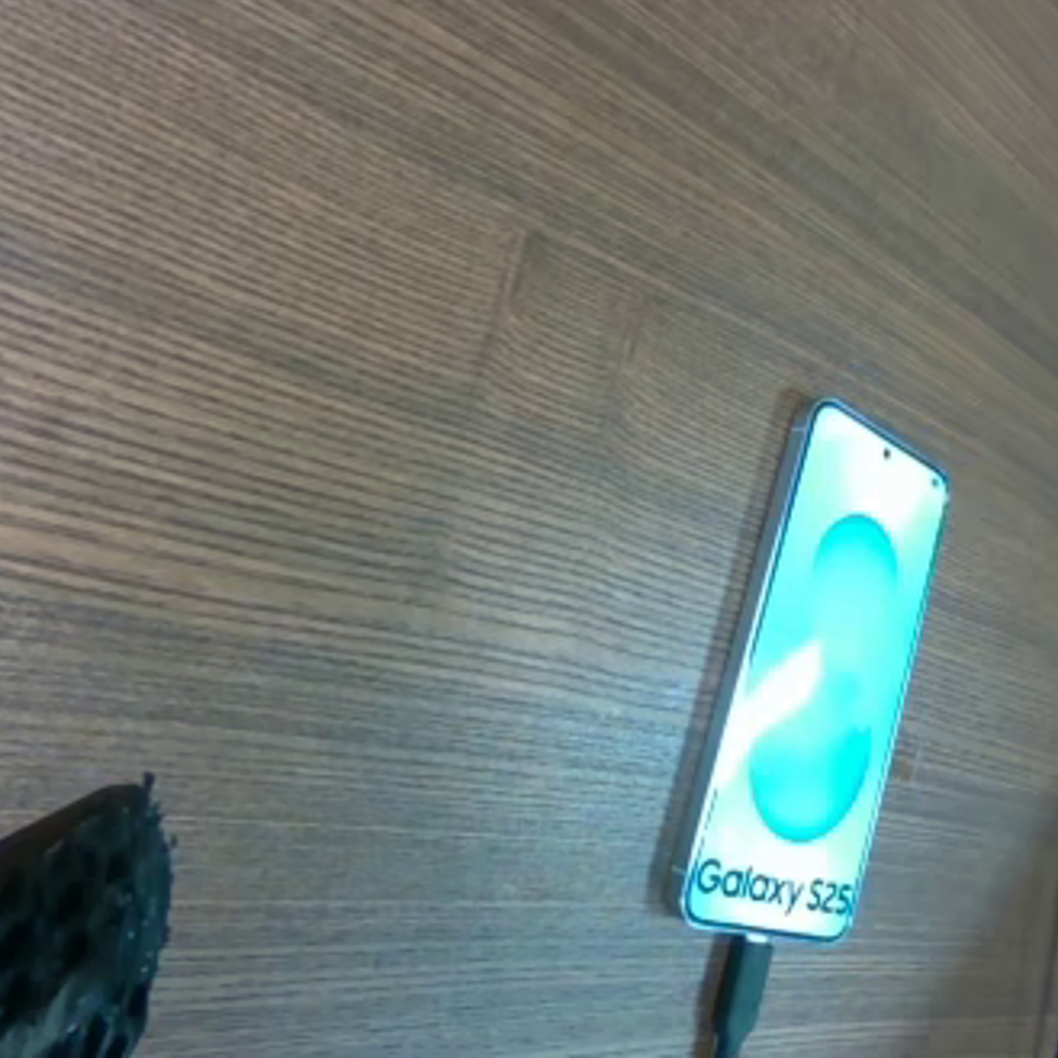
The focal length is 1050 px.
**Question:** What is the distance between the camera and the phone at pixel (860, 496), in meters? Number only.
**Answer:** 0.306

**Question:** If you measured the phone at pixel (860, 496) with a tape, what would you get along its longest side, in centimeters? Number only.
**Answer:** 14.5

